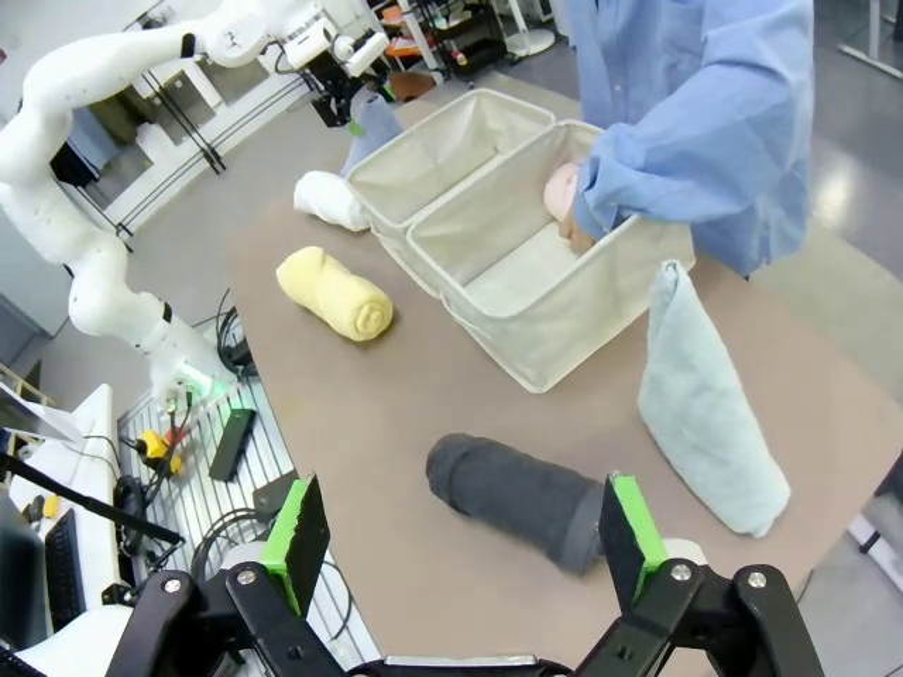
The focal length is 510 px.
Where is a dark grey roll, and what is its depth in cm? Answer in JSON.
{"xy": [541, 501], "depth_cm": 44.0}
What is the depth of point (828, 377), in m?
0.454
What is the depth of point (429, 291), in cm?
73.8
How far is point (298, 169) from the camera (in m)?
3.080
